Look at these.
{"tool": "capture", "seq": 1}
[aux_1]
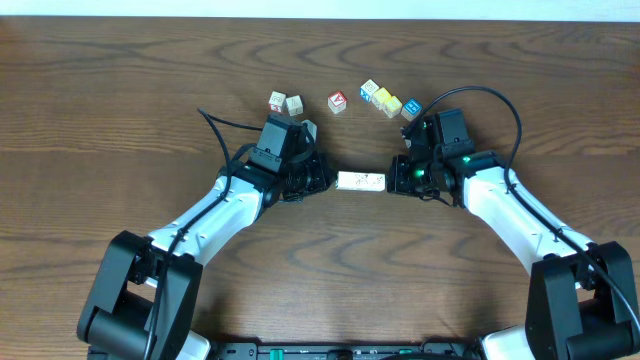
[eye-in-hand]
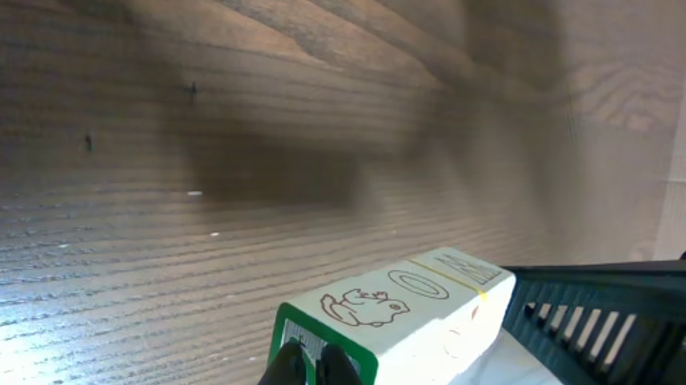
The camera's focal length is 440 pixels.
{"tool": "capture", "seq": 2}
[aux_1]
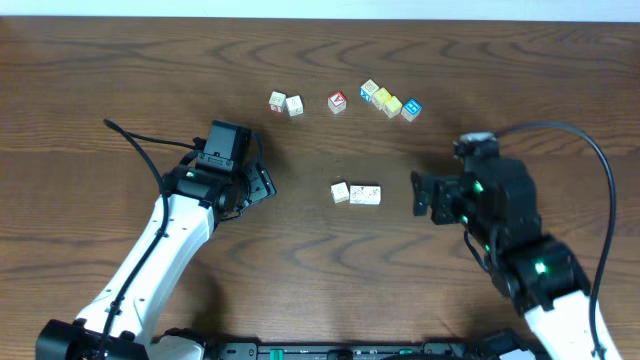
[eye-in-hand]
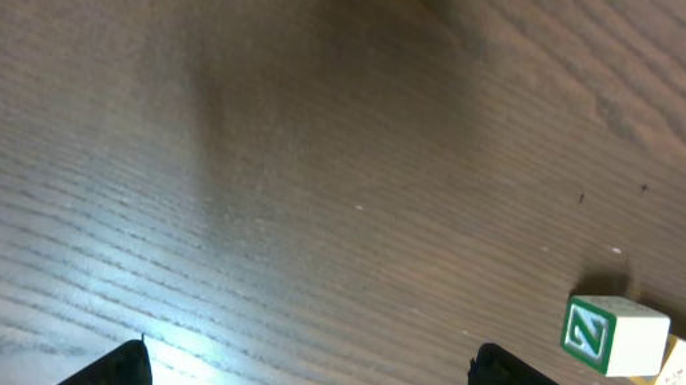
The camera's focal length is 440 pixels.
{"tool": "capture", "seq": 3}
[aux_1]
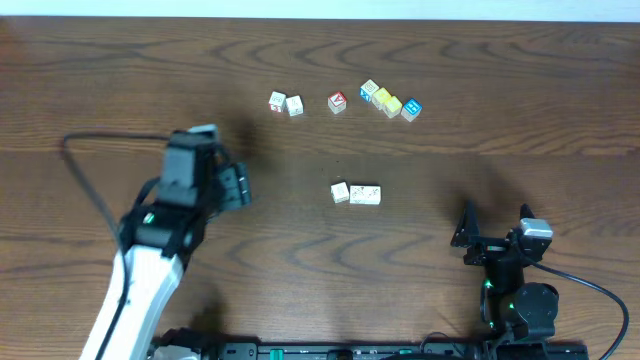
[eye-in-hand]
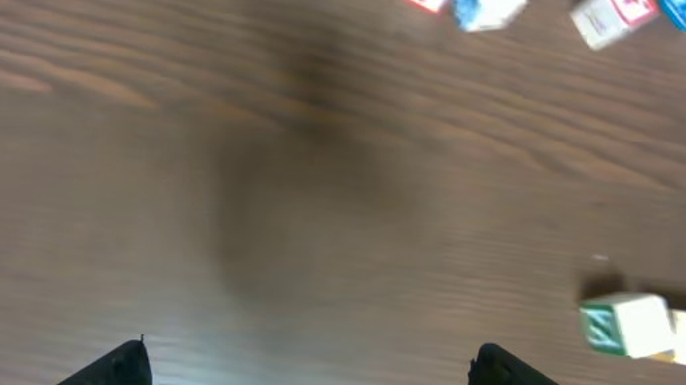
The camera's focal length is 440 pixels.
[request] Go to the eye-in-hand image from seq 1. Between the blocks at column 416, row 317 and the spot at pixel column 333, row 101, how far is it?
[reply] 11 cm.
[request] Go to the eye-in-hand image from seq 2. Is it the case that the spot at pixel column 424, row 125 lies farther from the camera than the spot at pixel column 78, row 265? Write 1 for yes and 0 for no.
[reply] 1
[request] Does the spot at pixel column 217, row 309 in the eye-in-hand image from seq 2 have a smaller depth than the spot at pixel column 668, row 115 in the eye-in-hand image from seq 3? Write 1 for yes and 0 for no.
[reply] 1
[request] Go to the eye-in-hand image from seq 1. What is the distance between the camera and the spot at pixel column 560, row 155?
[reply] 39 cm.
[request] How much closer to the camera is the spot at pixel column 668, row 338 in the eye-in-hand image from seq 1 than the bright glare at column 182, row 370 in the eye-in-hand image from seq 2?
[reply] 4 cm.
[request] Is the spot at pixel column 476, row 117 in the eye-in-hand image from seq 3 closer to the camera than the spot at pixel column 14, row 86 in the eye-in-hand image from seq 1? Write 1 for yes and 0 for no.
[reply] 0
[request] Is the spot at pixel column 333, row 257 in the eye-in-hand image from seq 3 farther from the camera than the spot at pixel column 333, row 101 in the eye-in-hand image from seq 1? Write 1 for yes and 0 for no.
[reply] 1
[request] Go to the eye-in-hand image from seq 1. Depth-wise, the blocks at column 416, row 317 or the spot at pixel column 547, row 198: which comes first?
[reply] The blocks at column 416, row 317.
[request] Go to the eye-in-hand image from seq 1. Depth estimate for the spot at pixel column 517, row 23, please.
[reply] 31 cm.
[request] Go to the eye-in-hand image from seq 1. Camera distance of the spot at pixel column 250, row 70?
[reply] 16 cm.
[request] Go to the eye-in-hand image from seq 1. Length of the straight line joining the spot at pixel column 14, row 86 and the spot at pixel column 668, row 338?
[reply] 21 cm.
